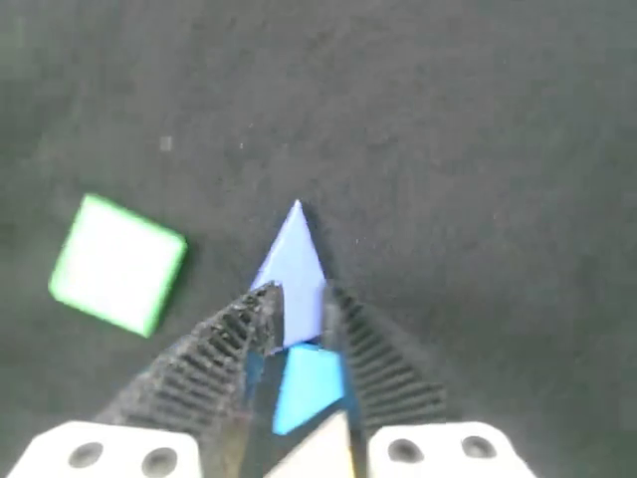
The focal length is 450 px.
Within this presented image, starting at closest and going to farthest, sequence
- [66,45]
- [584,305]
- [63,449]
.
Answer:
[63,449]
[66,45]
[584,305]

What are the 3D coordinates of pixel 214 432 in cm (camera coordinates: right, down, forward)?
(-1.7, 3.4, 7.8)

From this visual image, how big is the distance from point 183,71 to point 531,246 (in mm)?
143

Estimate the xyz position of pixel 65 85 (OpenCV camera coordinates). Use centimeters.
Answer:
(-8.3, -5.0, 15.3)

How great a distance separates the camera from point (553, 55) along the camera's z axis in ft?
0.538

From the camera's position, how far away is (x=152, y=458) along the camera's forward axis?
0.072 metres

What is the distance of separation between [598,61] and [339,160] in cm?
10.1

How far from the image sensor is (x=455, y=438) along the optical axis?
0.075 m

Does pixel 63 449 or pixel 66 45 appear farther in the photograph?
pixel 66 45

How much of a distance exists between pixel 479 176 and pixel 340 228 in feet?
0.179

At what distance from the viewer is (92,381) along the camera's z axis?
6.58 inches

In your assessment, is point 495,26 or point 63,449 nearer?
point 63,449

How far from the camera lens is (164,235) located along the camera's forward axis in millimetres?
157

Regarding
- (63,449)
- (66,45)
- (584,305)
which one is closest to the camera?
(63,449)

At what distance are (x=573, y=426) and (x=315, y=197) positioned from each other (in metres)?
0.141

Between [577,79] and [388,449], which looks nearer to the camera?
[388,449]

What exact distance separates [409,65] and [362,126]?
0.027 metres

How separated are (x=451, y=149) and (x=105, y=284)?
13.1cm

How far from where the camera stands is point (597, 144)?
0.169 metres

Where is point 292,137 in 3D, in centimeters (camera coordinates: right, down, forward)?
(-0.7, -3.4, 16.2)

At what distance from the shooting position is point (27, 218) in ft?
0.517

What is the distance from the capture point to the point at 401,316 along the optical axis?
173 mm

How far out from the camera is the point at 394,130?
0.537 feet
